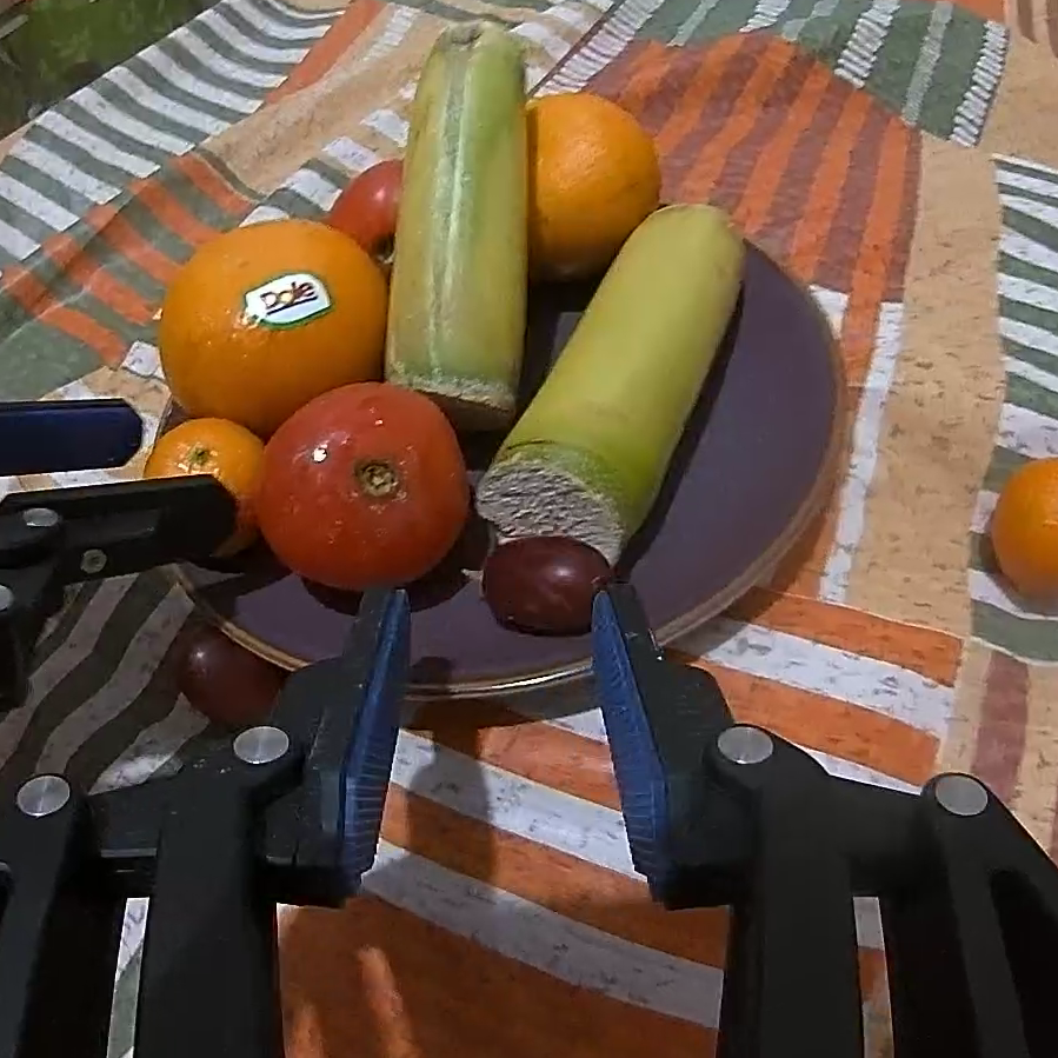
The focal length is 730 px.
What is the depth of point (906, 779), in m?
0.12
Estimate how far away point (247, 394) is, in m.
0.17
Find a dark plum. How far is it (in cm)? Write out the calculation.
Position in the image: (546, 584)
Endpoints: (546, 537), (546, 636)
Size in pixels = 636 − 537 = 99 px
Actual size ≈ 2.0 cm
Depth = focal length × actual size / size in pixels = 730 × 2.0 / 99 = 14.7 cm
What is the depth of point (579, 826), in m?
0.13
